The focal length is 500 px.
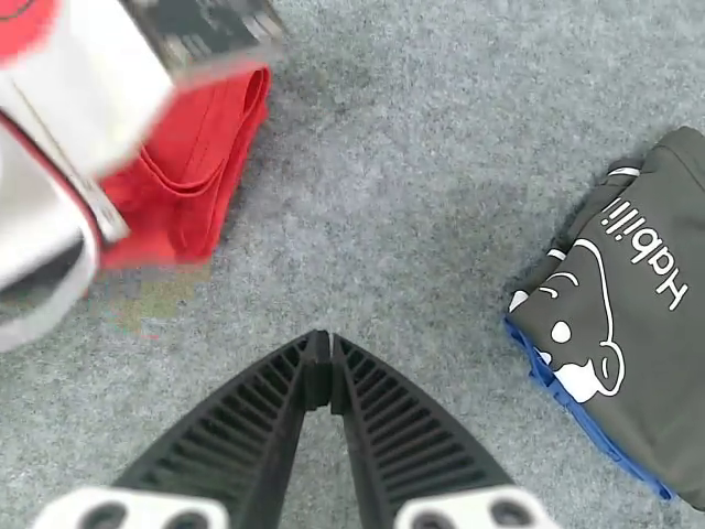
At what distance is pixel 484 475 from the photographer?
0.084 meters

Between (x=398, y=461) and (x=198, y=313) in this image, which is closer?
(x=398, y=461)

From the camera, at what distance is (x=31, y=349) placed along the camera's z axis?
0.819 ft

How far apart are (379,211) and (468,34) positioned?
12.6 centimetres

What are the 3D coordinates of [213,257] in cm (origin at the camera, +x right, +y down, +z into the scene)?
(-8.2, -0.4, 27.0)

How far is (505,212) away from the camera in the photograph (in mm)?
303

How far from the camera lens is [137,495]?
7.5 centimetres

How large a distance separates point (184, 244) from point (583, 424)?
0.248 m

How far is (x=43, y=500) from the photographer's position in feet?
0.804

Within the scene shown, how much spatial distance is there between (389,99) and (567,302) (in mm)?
153

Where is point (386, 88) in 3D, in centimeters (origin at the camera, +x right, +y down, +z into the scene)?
(1.3, -10.5, 29.5)

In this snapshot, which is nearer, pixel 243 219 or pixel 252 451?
pixel 252 451

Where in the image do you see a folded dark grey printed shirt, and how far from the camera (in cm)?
(628, 320), 27.1 cm

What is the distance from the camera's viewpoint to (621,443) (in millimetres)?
263

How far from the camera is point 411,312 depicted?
0.287 meters

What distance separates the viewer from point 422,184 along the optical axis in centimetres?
29.4

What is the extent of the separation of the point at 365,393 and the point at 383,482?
0.087 ft

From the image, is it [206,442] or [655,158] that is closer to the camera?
[206,442]
